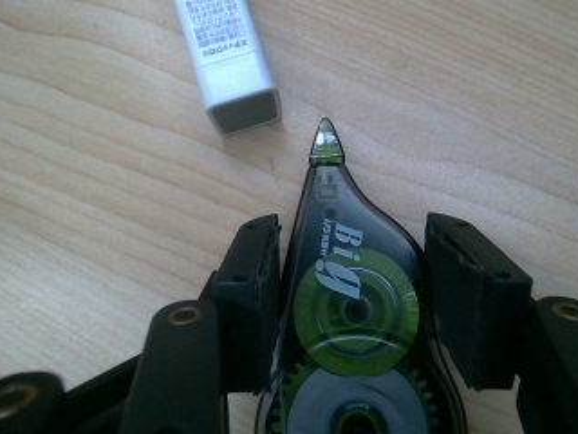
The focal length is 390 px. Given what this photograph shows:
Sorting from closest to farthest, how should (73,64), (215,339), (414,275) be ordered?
(215,339)
(414,275)
(73,64)

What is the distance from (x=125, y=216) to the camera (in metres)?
0.118

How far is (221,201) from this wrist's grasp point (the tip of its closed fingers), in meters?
0.039

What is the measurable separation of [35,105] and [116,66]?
0.028 m

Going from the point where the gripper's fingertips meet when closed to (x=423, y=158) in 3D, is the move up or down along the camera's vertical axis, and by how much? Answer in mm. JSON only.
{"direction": "up", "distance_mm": 24}

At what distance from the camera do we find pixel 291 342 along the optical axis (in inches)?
3.14

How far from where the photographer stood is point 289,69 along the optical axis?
4.92 inches

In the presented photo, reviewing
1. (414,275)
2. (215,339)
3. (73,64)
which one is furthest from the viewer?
(73,64)

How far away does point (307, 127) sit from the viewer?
120 mm

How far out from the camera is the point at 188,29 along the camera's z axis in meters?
0.106

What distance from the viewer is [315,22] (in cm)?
12.8

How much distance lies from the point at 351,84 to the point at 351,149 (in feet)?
0.072

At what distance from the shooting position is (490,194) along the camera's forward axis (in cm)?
11.2

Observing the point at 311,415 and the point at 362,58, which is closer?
the point at 311,415

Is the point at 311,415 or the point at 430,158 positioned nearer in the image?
the point at 311,415

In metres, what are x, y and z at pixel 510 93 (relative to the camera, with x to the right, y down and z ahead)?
(0.070, -0.039, 0.118)

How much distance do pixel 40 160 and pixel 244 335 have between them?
9.3 centimetres

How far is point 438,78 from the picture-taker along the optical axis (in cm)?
12.1

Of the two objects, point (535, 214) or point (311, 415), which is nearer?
point (311, 415)

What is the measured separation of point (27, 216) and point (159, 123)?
0.046 meters

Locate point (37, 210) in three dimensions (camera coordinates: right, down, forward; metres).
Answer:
(-0.073, -0.002, 0.120)

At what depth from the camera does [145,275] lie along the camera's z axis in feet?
0.374

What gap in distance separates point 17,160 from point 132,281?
53 millimetres

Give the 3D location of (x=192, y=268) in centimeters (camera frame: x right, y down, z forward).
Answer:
(-2.7, 1.5, 11.3)

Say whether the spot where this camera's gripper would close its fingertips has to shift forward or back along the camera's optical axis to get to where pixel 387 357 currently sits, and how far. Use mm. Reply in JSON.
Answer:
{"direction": "back", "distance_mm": 36}

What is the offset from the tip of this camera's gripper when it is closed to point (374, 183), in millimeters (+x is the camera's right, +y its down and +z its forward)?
(8, -16, 4)
